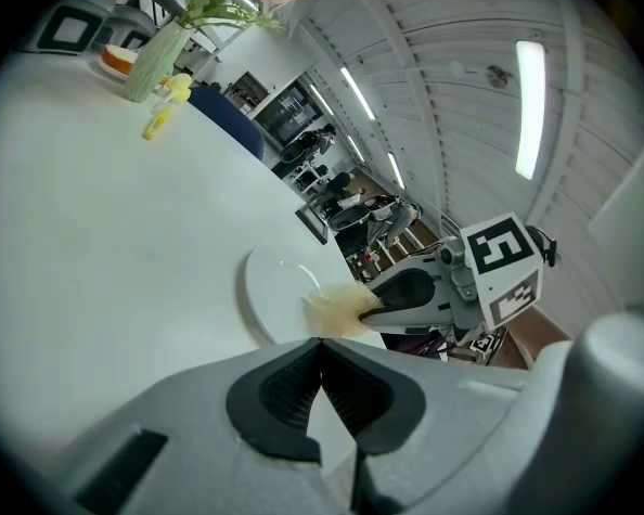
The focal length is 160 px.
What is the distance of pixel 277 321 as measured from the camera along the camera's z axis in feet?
0.450

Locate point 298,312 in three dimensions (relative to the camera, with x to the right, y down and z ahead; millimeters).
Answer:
(-26, 61, 173)

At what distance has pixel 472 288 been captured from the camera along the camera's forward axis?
0.412 ft

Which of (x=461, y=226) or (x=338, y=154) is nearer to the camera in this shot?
(x=461, y=226)

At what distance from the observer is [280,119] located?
3857mm

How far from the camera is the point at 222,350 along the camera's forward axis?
0.087m

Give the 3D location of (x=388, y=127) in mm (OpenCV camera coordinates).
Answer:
(1618, -3159, 3204)

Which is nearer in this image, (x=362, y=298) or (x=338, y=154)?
(x=362, y=298)

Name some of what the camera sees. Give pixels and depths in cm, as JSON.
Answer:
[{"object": "sponge", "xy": [342, 309], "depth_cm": 18.6}]

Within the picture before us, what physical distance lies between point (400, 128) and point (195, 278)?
4411 mm

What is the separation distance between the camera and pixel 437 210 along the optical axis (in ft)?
11.856

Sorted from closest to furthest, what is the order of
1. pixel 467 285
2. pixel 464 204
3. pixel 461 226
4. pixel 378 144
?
pixel 467 285, pixel 464 204, pixel 461 226, pixel 378 144

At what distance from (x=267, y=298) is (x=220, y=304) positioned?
0.045 metres

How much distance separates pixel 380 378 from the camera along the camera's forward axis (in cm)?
5.5

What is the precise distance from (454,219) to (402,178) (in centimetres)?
190.3

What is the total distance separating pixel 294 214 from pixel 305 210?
2.51 inches

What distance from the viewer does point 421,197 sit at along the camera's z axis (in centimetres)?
400.4

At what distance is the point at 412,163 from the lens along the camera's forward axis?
135.62 inches
